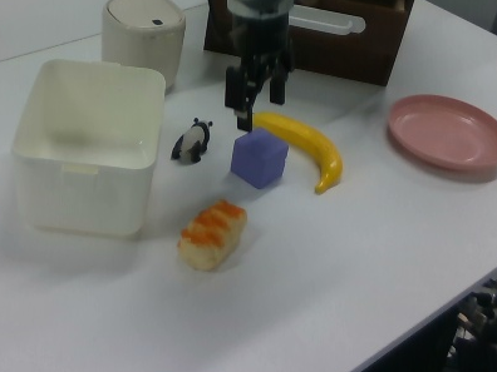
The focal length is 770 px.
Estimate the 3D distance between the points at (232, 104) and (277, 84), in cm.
11.6
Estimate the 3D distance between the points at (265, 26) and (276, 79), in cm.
13.8
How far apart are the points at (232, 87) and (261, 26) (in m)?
0.09
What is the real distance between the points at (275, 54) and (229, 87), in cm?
9.4
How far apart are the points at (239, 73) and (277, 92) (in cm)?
13.6
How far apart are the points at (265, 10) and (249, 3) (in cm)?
12.2
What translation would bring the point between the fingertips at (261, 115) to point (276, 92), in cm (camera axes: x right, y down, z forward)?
2.5, -3.4, 2.0
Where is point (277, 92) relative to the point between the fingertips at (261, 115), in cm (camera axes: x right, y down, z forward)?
2.6, -3.4, 1.9
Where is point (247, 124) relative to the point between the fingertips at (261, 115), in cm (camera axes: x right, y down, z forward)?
-2.5, 1.0, -4.3
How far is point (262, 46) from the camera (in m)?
1.01
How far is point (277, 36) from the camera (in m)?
1.01
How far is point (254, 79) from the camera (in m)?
1.04
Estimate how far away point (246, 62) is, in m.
1.03
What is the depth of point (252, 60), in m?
1.02
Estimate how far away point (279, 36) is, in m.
1.01
